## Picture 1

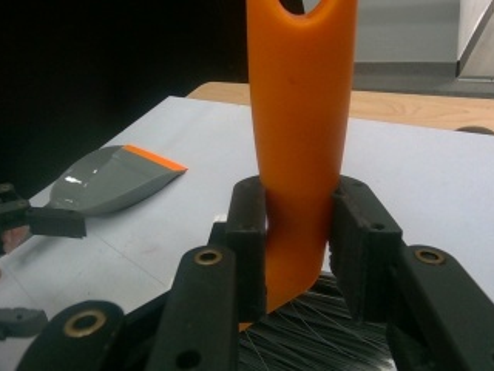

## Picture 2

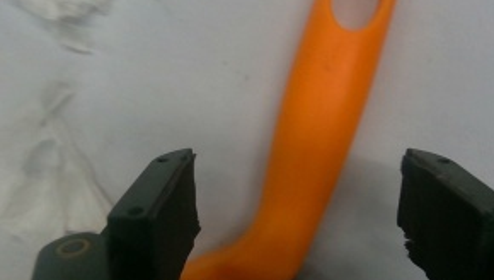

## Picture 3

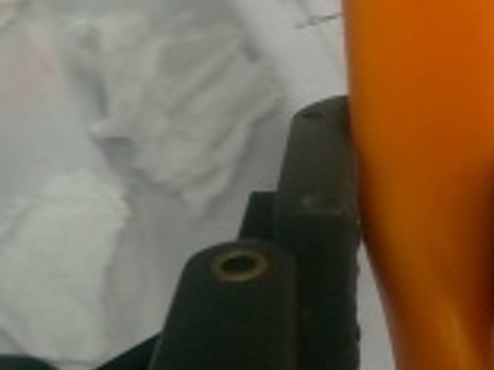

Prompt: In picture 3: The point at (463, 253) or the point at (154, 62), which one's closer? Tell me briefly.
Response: Pretty sure it's the point at (463, 253).

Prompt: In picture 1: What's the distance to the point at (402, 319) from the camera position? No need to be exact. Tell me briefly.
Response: The depth is 7 centimeters.

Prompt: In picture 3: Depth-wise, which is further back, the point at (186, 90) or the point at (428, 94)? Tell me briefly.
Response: The point at (186, 90).

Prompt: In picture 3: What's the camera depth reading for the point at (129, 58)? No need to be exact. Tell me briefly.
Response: Approximately 21 centimeters.

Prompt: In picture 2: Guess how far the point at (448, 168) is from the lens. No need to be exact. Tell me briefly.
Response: Estimated at 8 centimeters.

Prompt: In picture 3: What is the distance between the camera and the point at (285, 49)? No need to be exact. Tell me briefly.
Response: Close to 23 centimeters.

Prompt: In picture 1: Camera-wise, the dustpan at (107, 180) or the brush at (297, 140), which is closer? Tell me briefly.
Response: The brush, it seems.

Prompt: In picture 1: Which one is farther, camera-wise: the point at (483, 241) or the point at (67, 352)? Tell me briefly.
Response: The point at (483, 241) is the more distant one.

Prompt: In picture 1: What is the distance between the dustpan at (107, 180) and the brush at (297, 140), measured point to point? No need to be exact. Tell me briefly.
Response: Approximately 50 centimeters.

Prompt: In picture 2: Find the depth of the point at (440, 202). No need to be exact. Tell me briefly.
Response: Depth: 8 centimeters.

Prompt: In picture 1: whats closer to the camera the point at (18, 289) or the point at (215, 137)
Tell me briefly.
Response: The point at (18, 289) is closer to the camera.

